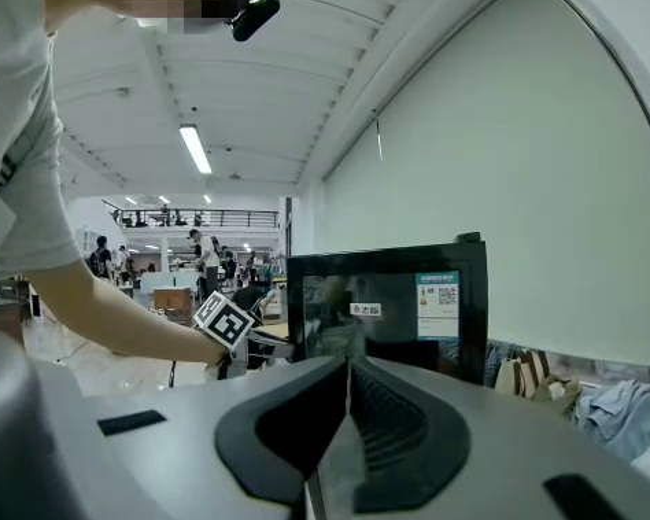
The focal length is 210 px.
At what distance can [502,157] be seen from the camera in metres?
0.707

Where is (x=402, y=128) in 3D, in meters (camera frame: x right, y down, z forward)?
(0.591, -1.053, 1.399)

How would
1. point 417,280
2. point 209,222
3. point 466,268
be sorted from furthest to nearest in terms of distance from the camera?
point 209,222 → point 417,280 → point 466,268

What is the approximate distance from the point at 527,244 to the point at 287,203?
13.581 feet

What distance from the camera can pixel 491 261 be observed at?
0.821 meters

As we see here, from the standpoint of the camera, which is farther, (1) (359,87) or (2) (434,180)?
(1) (359,87)

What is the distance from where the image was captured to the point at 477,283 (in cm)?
25.9

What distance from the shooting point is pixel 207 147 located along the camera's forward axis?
263.5 centimetres

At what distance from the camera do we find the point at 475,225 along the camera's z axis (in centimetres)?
90.4

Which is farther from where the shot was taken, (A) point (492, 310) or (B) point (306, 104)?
(B) point (306, 104)

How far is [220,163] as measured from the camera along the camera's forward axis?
3114 millimetres

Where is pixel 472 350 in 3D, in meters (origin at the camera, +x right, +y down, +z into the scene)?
(0.224, 0.143, 0.257)

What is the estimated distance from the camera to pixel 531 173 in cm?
58.8

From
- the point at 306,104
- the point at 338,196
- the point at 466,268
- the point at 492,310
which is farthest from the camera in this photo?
the point at 338,196

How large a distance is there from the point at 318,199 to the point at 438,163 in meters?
2.261

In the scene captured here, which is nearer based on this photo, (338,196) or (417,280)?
(417,280)

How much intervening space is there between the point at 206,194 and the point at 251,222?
1219mm

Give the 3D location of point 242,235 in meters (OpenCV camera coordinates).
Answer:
(-1.873, -0.548, 4.565)

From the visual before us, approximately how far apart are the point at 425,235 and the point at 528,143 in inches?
31.49

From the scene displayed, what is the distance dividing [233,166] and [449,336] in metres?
3.850

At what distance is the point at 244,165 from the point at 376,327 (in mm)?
3670

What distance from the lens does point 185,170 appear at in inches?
125.12

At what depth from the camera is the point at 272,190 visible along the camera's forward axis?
3.763 meters
